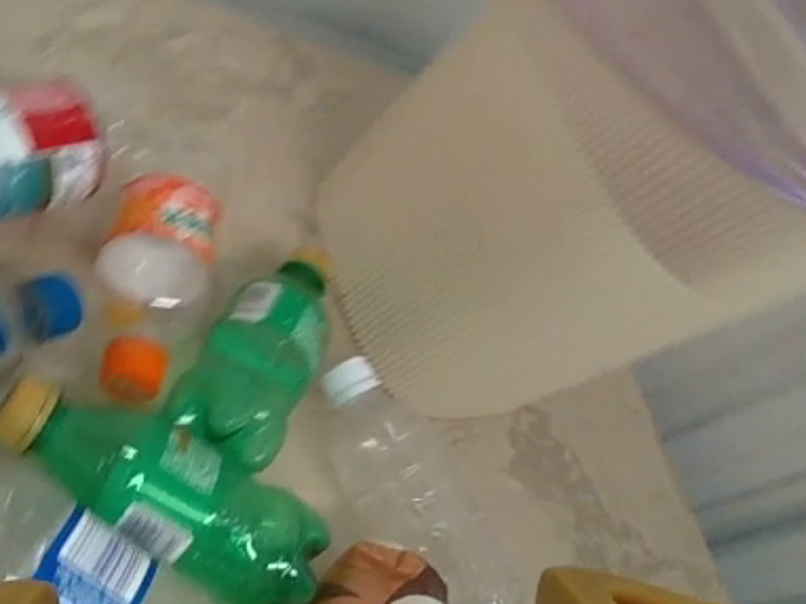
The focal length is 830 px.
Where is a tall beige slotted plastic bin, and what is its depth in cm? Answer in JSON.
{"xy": [539, 220], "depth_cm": 43.2}
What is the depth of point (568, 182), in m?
0.416
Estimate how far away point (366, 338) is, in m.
0.542
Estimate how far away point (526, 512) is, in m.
0.577
